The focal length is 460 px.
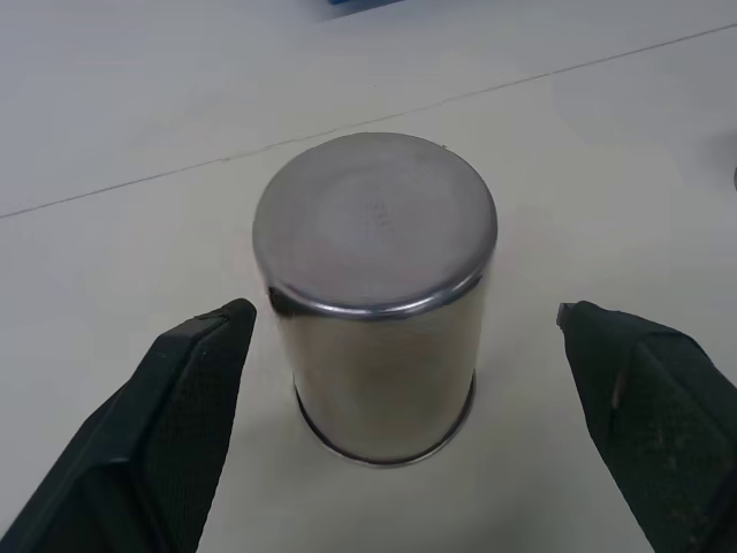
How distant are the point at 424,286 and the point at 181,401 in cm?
4.2

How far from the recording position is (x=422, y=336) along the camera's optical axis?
85mm

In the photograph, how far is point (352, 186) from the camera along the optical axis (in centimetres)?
9.4

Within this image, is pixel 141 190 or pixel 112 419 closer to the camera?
pixel 112 419

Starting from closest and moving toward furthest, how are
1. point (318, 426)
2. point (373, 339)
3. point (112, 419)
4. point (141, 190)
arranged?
point (112, 419) → point (373, 339) → point (318, 426) → point (141, 190)

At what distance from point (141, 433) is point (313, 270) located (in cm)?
3.7

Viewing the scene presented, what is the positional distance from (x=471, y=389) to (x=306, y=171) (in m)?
0.077

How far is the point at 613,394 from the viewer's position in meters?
0.077

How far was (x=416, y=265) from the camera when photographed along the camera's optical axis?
8.2 cm

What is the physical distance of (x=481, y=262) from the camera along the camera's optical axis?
0.083 metres

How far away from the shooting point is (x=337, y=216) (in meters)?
0.089

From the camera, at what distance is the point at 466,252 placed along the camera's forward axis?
3.25 inches

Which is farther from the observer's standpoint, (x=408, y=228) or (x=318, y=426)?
(x=318, y=426)

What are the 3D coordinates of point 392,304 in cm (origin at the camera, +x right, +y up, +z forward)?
(0.4, -0.4, 7.7)

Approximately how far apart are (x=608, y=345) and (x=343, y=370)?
0.161 ft

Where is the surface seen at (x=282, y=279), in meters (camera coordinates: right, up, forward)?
(-0.015, 0.000, 0.079)

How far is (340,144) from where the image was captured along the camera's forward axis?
10.1cm

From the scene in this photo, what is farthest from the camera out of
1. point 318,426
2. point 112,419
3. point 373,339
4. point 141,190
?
point 141,190

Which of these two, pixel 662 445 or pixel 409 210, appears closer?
pixel 662 445

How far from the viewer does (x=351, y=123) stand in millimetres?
222

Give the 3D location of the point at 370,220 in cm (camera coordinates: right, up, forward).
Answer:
(0.0, 1.1, 8.8)
